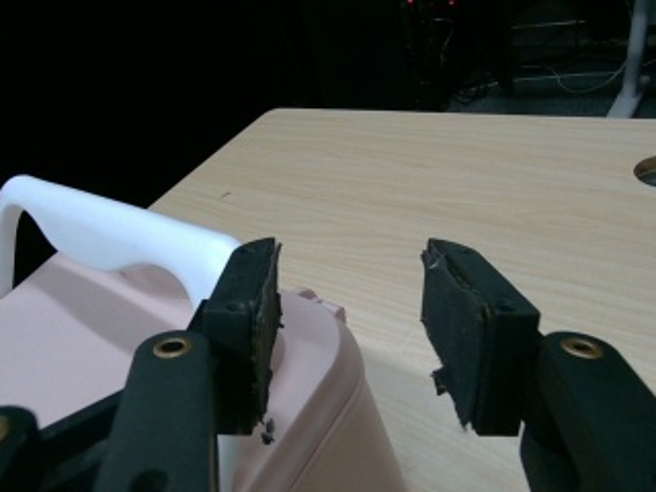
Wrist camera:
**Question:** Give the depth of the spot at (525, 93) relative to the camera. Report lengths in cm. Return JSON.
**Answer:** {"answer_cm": 173.9}

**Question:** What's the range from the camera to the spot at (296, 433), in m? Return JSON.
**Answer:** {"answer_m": 0.146}

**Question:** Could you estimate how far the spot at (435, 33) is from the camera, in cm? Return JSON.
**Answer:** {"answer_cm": 183.8}

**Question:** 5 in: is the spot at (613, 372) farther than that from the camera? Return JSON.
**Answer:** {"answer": false}

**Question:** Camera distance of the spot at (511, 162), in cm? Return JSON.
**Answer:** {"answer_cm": 45.0}

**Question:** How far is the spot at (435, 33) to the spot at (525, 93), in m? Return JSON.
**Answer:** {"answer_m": 0.439}

